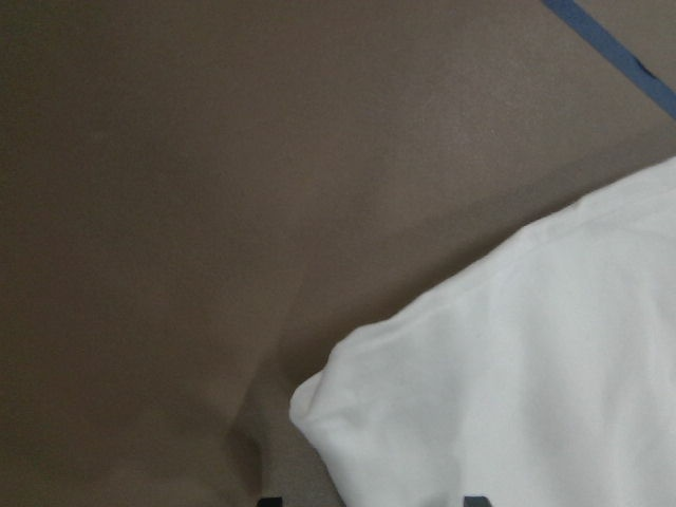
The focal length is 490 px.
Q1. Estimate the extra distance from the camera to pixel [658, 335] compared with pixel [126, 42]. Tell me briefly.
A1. Pixel [658, 335] is more remote from the camera than pixel [126, 42] by 2.2 inches.

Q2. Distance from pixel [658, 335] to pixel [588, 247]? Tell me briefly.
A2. The direct distance between pixel [588, 247] and pixel [658, 335] works out to 2.0 inches.

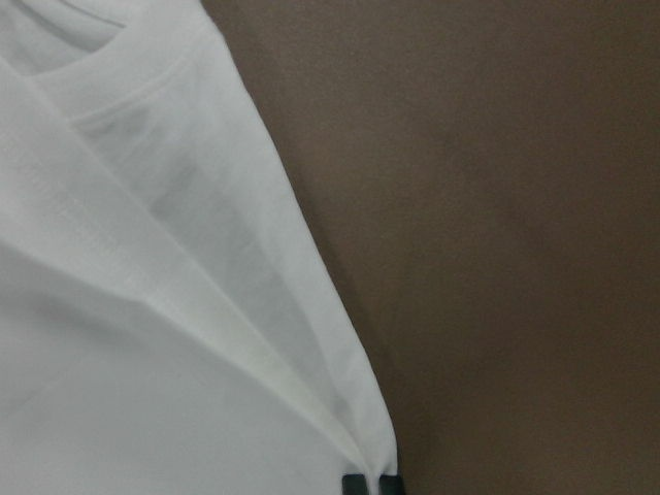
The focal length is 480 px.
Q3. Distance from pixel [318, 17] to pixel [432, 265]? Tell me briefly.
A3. The direct distance between pixel [432, 265] and pixel [318, 17] works out to 3.8 inches.

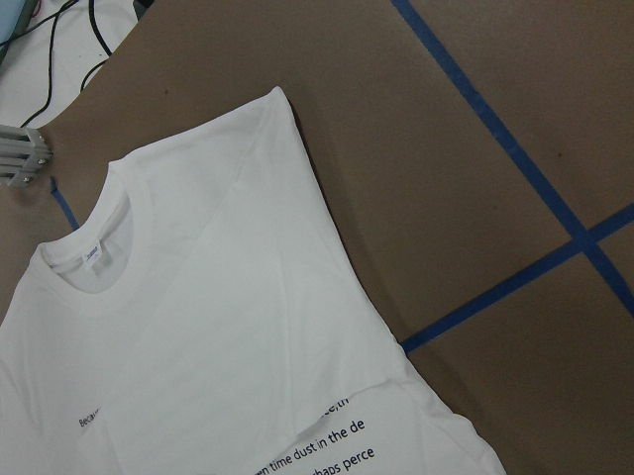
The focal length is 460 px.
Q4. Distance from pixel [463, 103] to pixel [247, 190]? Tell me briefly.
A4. The direct distance between pixel [247, 190] and pixel [463, 103] works out to 7.7 inches.

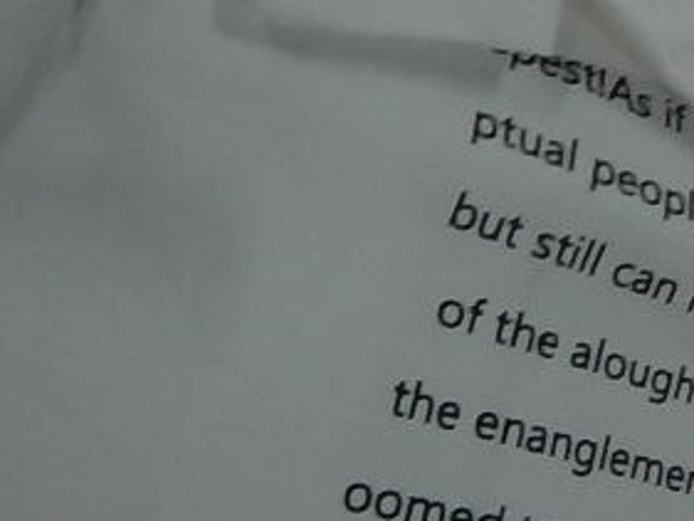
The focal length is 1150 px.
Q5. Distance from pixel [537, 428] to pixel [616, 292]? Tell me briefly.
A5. The direct distance between pixel [616, 292] and pixel [537, 428] works out to 1.5 inches.

